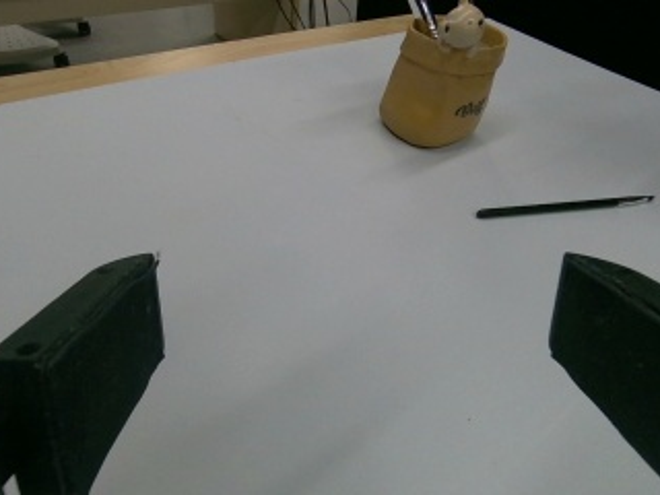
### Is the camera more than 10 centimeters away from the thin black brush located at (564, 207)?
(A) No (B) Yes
B

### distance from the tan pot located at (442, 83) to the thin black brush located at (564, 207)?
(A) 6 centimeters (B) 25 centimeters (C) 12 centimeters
C

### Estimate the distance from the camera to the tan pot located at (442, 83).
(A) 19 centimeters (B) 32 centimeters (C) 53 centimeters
B

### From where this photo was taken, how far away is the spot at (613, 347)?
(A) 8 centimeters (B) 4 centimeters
A

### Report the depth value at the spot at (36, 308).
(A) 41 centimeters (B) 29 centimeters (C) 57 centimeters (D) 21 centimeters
D

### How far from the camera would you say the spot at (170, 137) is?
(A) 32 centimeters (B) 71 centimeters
A

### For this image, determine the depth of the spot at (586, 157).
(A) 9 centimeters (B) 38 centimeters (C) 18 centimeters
B

